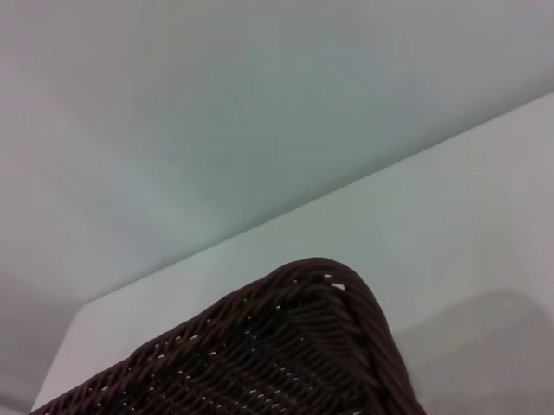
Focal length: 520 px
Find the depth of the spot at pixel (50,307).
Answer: It's 732 millimetres away.
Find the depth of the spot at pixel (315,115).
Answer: It's 456 millimetres away.
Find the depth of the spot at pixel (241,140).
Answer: It's 489 millimetres away.
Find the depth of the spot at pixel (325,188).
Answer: It's 527 millimetres away.
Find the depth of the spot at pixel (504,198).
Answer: It's 362 millimetres away.
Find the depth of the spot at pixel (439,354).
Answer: It's 322 millimetres away.
